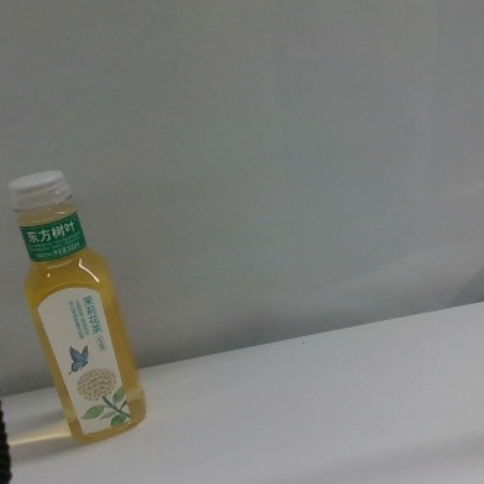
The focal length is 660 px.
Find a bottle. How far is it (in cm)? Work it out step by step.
Location: (69, 284)
Endpoints: (32, 174), (114, 433)
Apparent span = sqrt((114 - 32)^2 + (433 - 174)^2) = 272 px
Real span ≈ 21.2 cm
Depth = focal length * real span / apparent span = 660 * 21.2 / 272 = 51.4 cm
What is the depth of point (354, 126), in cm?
58.7
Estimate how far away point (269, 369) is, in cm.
58.4
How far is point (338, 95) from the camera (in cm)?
57.6
